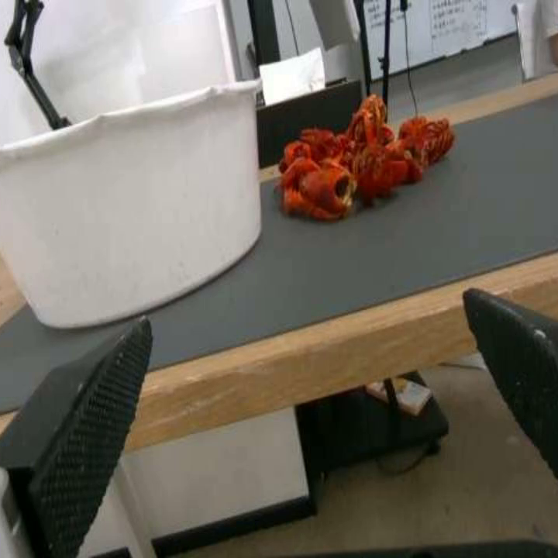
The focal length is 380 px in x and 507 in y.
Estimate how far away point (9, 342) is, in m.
0.264
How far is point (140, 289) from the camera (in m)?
0.235
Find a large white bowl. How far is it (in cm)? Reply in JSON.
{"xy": [115, 211], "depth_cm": 21.7}
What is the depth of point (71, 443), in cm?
7.5
